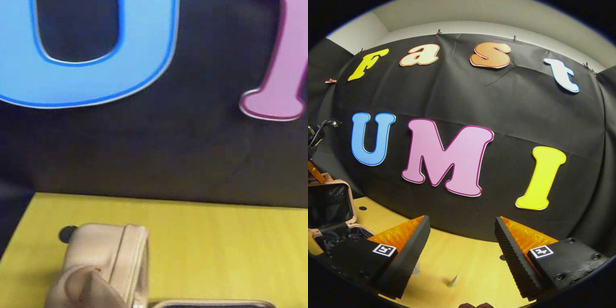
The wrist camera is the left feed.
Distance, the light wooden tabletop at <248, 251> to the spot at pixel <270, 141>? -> 28.3 cm.
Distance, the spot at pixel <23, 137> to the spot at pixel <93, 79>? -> 20.6 cm.
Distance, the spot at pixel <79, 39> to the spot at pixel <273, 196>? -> 55.4 cm.
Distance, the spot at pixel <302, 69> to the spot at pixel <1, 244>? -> 81.7 cm.
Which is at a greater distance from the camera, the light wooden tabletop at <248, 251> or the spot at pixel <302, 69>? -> The light wooden tabletop at <248, 251>.
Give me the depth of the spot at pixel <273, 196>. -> 57.5 cm.
